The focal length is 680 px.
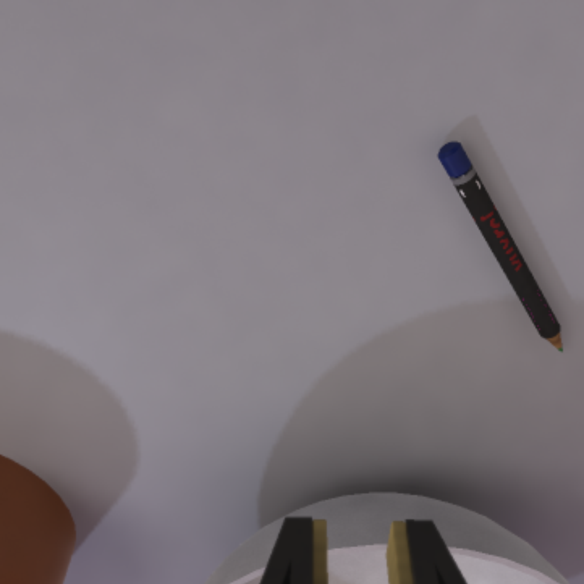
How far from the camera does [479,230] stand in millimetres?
206

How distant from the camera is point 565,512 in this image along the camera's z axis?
0.279m

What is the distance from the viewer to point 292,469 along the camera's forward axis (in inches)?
10.48

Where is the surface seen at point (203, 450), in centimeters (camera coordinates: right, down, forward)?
(-3.4, 6.1, 26.1)

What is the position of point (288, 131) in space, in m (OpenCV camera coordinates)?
(-0.001, -0.044, 0.189)

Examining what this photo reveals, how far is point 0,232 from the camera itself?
0.684 feet

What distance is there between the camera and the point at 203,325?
0.227m

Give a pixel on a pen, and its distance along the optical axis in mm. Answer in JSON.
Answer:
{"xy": [499, 240], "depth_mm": 199}

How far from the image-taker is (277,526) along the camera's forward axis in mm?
237

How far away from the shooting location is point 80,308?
0.224m

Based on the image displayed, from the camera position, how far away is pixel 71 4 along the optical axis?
6.77 inches
